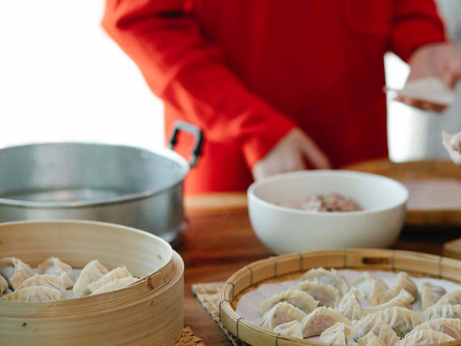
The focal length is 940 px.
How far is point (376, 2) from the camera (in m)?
1.452
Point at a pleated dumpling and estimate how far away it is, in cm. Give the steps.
Location: (424, 338)
Edge pixels: (396, 343), (455, 339)
Apparent span = √((455 − 396)² + (343 − 339)²) = 59 px
True span ≈ 5.4 cm
Distance from the camera = focal length × true span ÷ apparent span = 940 × 5.4 ÷ 59 = 86.0 cm
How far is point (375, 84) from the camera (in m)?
1.511
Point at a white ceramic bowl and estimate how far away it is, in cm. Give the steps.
Location: (326, 223)
Edge pixels: (250, 212), (405, 209)
Apparent span = √((405 − 250)² + (212 − 209)²) = 155 px
True span ≈ 17.8 cm
Distance from the camera = focal length × true span ÷ apparent span = 940 × 17.8 ÷ 155 = 107.9 cm
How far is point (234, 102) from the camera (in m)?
1.301
